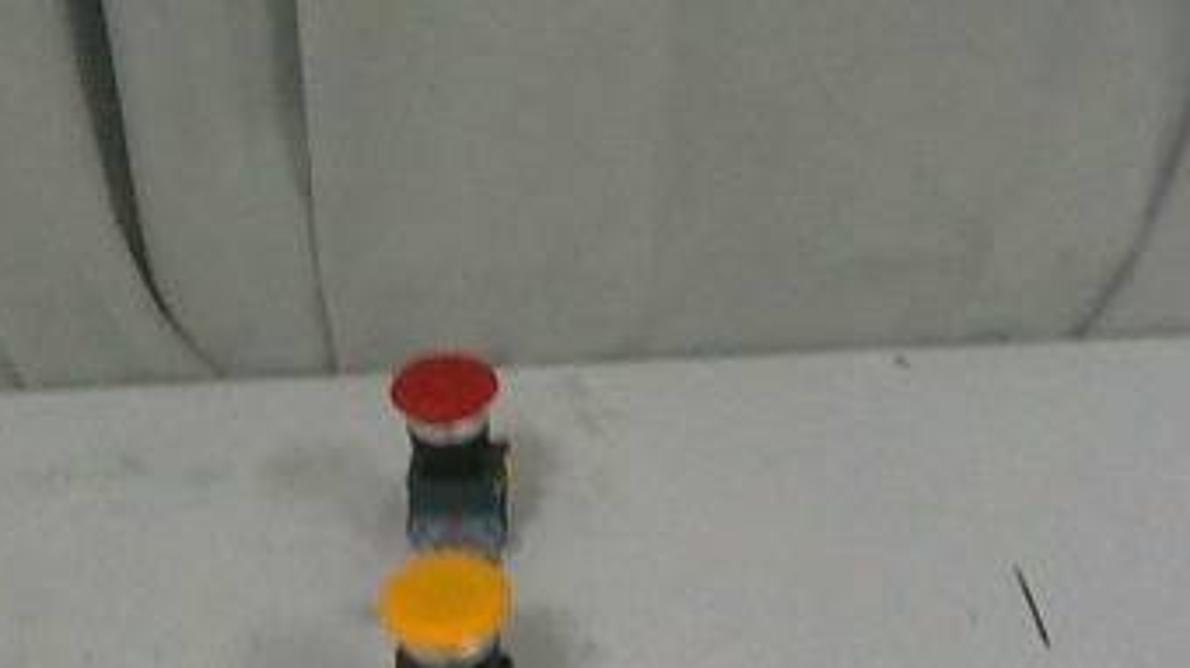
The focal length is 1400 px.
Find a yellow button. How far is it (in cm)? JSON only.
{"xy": [442, 603], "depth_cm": 40.1}
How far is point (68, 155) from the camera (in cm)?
51.8
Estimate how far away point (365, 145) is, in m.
0.524
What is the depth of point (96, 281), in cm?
56.7
